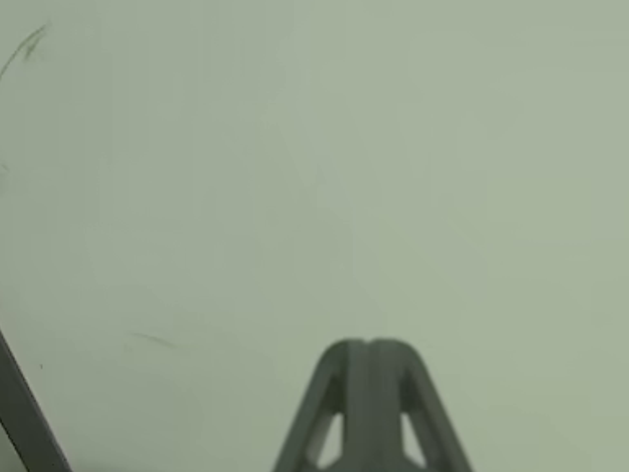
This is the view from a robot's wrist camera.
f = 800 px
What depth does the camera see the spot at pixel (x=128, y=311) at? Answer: ~0.666 meters
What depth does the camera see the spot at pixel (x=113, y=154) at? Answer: ~0.592 meters
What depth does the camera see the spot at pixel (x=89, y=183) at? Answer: ~0.608 meters
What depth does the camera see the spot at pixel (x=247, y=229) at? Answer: ~0.603 meters
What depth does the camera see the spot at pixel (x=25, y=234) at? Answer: ~0.644 meters
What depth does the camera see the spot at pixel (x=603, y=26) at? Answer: ~0.476 meters
